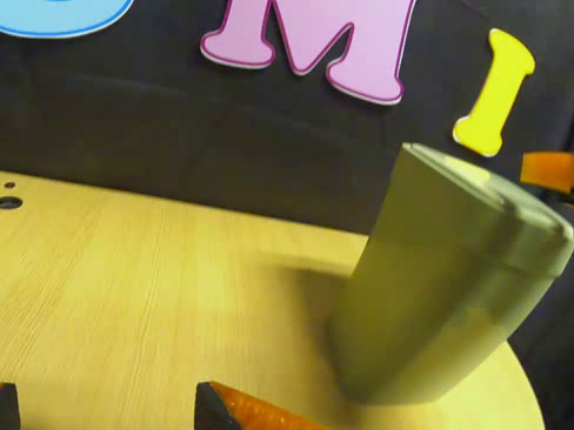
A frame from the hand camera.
Say how much deeper the spot at (366,80) sits than the spot at (215,350).
17 cm.
Report the depth value at the wooden desktop @ (104,308).
40 cm.
Find the distance between the spot at (349,126) and the camera.
62 cm.
